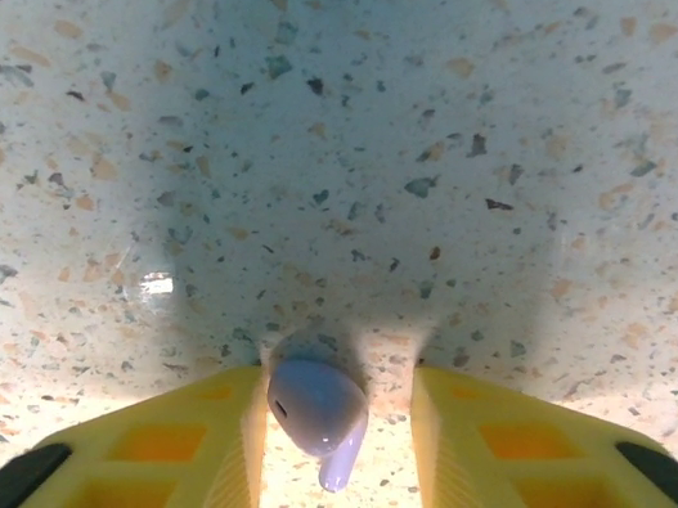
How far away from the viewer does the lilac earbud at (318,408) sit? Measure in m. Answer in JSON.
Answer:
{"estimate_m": 0.084}
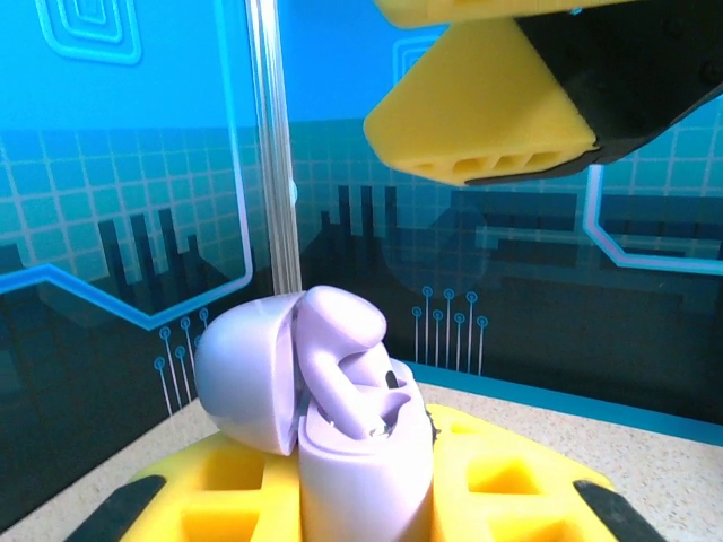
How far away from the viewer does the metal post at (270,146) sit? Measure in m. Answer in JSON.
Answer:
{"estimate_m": 0.745}
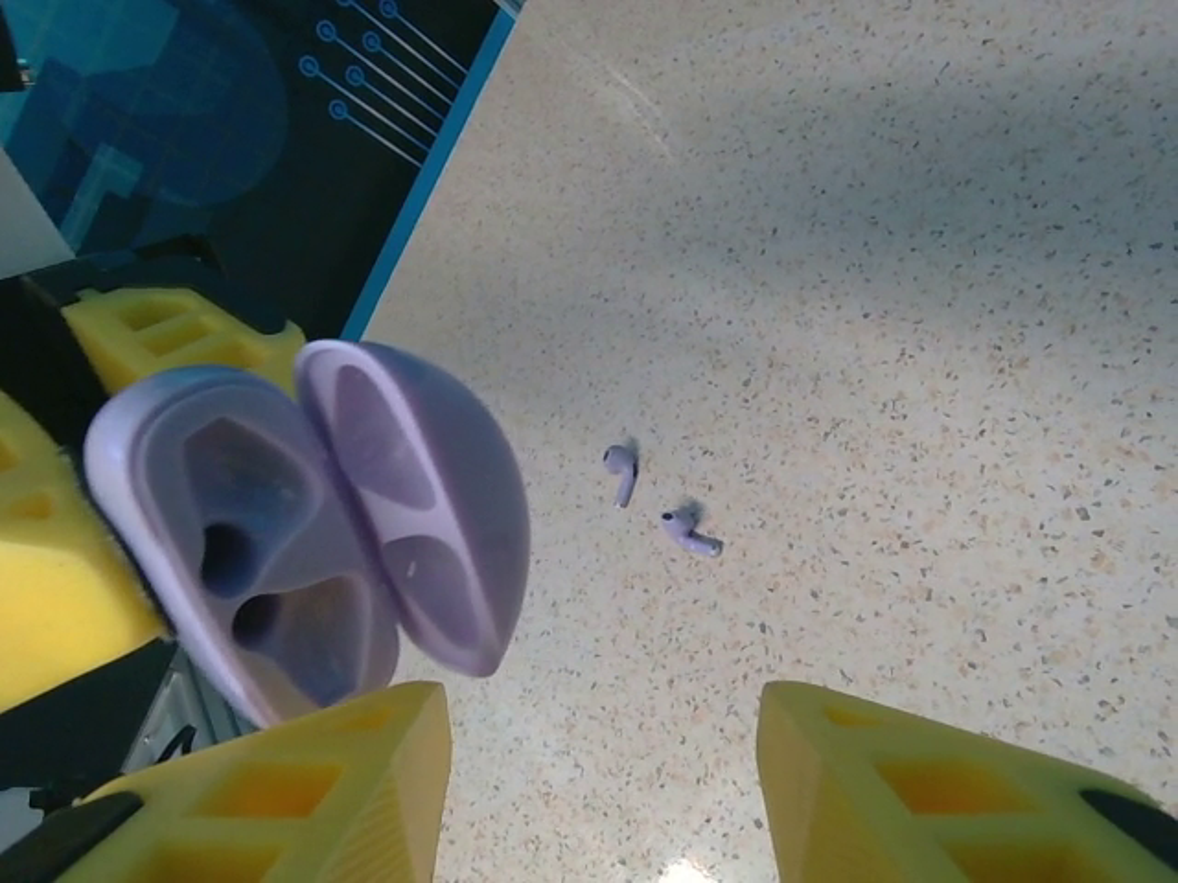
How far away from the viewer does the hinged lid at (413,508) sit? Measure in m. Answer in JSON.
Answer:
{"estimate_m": 0.091}
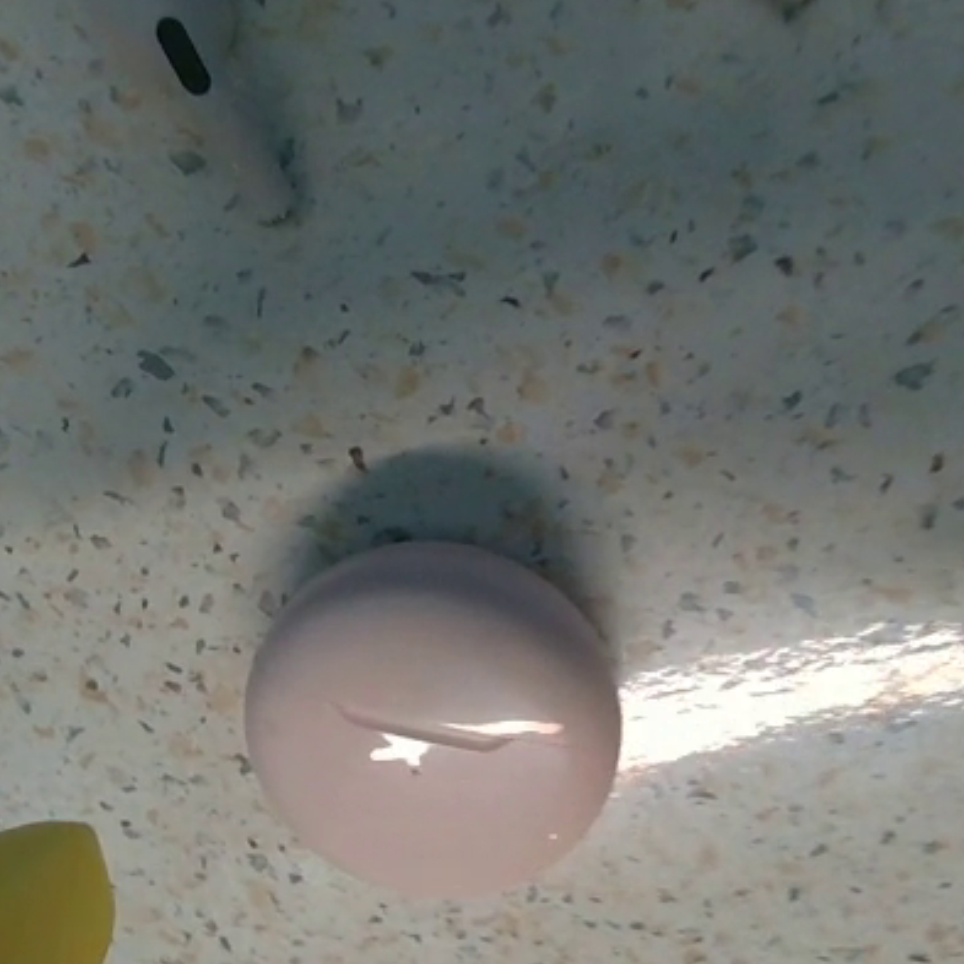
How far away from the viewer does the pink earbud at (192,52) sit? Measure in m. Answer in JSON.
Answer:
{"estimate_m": 0.102}
